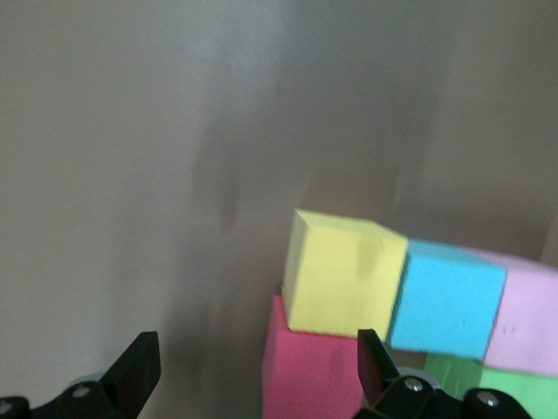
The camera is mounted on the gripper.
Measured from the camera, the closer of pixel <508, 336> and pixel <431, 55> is pixel <508, 336>.
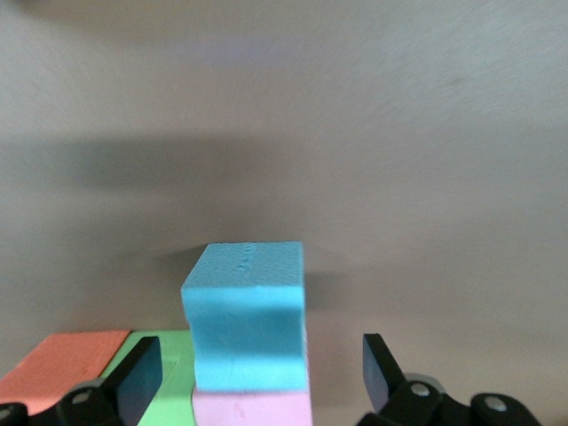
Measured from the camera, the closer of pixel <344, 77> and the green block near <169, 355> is pixel <344, 77>.
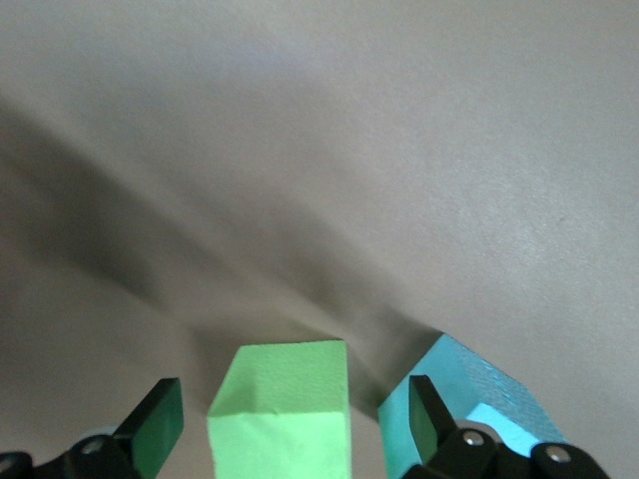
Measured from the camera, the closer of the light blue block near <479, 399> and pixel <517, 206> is the light blue block near <479, 399>.
